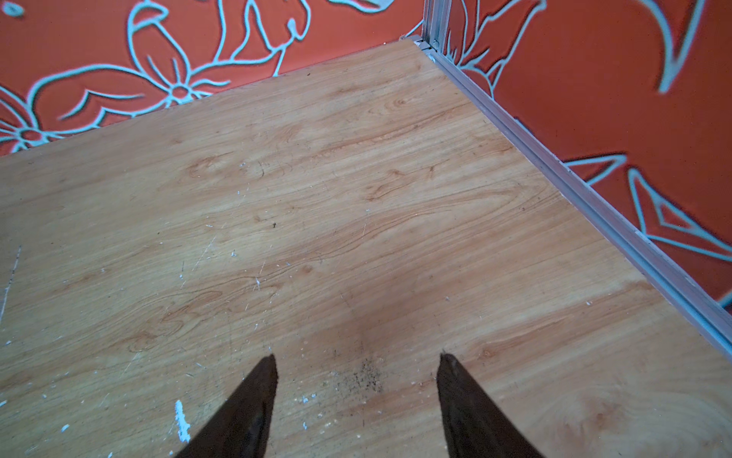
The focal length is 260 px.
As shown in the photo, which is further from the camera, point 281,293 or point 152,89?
point 152,89

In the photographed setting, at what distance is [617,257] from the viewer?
217mm

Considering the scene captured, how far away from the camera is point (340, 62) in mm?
428

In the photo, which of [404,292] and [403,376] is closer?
[403,376]

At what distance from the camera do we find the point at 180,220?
28.5 cm

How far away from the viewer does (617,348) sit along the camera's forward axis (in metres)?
0.184

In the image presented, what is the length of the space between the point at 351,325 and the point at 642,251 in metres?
0.307

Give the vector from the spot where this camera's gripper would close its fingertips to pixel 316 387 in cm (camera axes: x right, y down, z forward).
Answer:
(-2.9, 6.4, 9.5)

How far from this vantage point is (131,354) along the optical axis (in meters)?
0.214

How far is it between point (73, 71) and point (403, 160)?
48.7cm

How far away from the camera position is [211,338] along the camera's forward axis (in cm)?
21.5

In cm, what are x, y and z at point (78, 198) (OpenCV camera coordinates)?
(-34.7, -2.7, 31.8)

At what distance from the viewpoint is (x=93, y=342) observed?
0.730 feet

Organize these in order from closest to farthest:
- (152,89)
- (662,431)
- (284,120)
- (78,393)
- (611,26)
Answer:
(662,431) → (78,393) → (611,26) → (284,120) → (152,89)

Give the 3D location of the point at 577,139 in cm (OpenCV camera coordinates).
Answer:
(26.5, -9.3, 30.8)

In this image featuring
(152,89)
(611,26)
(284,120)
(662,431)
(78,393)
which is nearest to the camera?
(662,431)

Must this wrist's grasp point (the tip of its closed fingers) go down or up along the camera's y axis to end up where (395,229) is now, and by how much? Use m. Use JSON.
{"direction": "up", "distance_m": 0.043}

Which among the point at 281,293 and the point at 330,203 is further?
the point at 330,203

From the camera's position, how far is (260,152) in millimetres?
331

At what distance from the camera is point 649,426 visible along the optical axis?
6.34 inches

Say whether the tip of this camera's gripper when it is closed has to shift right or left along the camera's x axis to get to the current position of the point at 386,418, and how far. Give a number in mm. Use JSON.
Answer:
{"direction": "right", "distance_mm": 21}

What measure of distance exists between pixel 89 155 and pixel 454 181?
0.495 m

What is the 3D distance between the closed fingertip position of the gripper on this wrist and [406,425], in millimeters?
116

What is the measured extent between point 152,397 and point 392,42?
55.3cm

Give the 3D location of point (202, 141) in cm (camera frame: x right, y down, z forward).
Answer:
(-21.3, -10.3, 35.3)

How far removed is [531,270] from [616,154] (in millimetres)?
177

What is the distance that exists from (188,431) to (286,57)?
0.482 metres
